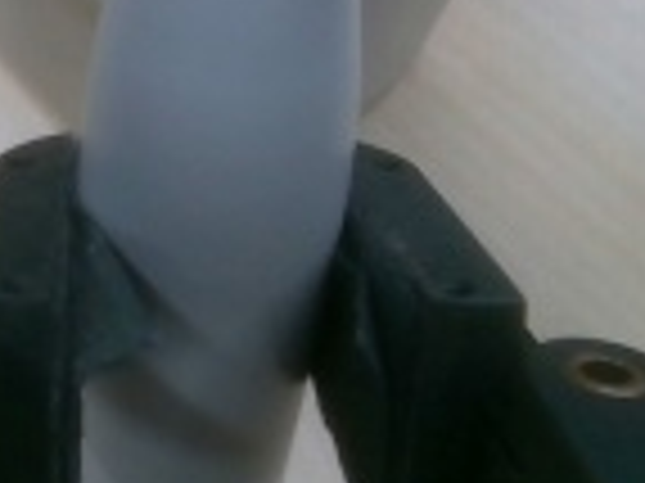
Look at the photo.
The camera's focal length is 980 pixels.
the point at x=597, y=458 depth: 6.7 cm
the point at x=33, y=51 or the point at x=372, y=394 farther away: the point at x=33, y=51
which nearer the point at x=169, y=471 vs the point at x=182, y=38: the point at x=182, y=38
